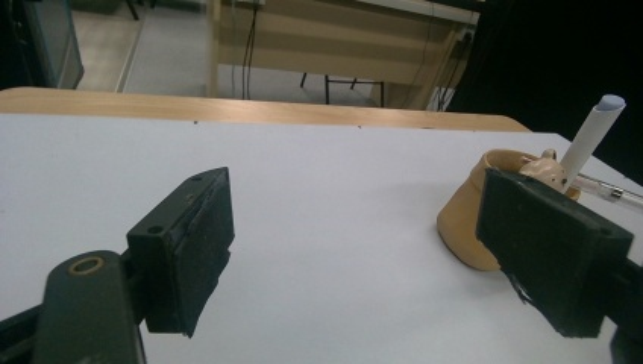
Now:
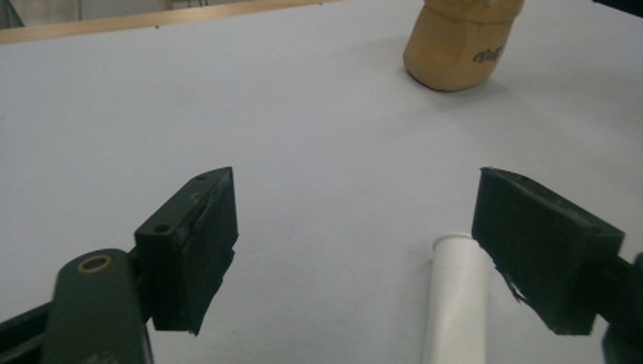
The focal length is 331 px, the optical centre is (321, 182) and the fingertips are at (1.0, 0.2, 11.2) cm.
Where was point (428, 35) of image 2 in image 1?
[469, 211]
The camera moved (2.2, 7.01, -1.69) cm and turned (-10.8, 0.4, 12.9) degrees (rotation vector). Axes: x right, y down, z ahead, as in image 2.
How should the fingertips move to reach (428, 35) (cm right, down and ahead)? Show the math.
In image 1: (469, 211)
Lens distortion: small
With the camera's turn undone = (469, 211) rotated by (10.8, -0.4, -12.9) degrees = (464, 115)
Disparity in y = 115 - 35 = 80 px
Pixels from centre = 115 - 182 = -67 px
Depth = (focal length * move down - pixels from centre * move ahead) / disparity = (331 * 7.01 - (-67) * (-1.69)) / 80 = (2320.31 - 113.23) / 80 = 2207.08 / 80 = 27.6 cm
Right of the camera = (x - centre x) * depth / focal length = (428 - 321) * 27.6 / 331 = 8.9 cm
Down from the camera = (y - centre y) * depth / focal length = (35 - 182) * 27.6 / 331 = -12.3 cm
From the fingertips = (right, down, depth) - fingertips = (8.9, -12.3, 27.6) - (1.0, 0.2, 11.2) = (7.9, -12.5, 16.4) cm
Would the fingertips close on that exact spot? no
